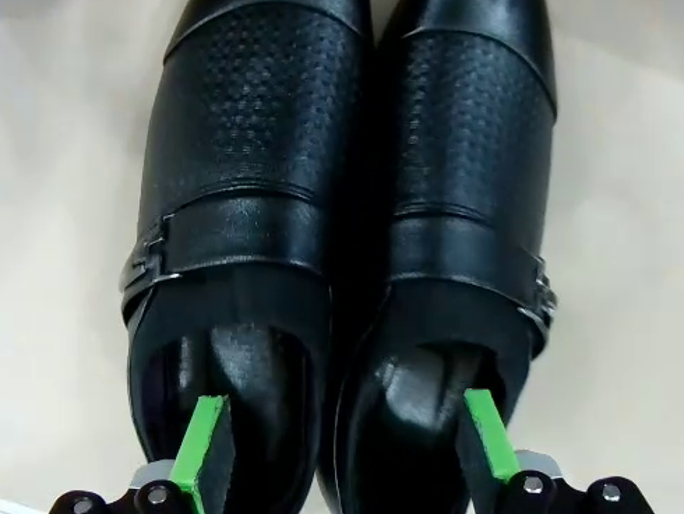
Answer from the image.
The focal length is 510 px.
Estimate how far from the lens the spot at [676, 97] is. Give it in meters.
I'd say 0.232 m.
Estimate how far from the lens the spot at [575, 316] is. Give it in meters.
I'd say 0.257 m.
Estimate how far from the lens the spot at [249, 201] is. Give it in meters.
I'd say 0.151 m.
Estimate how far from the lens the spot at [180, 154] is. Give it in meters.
I'd say 0.167 m.
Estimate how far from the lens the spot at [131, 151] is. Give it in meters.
I'd say 0.220 m.
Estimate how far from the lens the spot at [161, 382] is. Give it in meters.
I'd say 0.158 m.
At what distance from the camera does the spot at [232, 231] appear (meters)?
I'd estimate 0.148 m.
